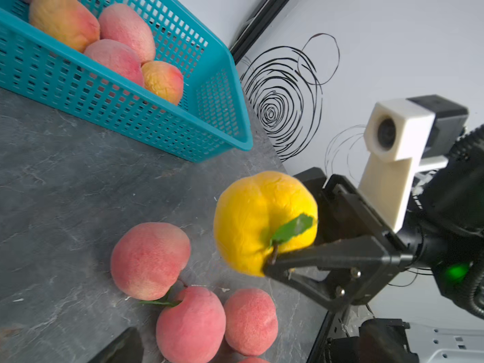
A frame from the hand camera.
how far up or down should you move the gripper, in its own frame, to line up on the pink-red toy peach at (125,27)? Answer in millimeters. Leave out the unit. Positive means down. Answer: -155
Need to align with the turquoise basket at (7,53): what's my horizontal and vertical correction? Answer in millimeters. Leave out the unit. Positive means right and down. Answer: (-220, -111)
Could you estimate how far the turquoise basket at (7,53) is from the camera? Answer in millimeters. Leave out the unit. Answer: 207
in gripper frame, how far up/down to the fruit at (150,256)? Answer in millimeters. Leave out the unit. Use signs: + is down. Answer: 51
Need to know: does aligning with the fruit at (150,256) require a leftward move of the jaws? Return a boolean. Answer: True
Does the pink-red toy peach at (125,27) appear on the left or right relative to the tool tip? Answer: left
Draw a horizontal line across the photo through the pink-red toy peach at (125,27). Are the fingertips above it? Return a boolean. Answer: False
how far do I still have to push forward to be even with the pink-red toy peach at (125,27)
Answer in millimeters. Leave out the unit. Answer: 337
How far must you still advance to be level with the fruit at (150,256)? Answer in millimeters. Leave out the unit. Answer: 114
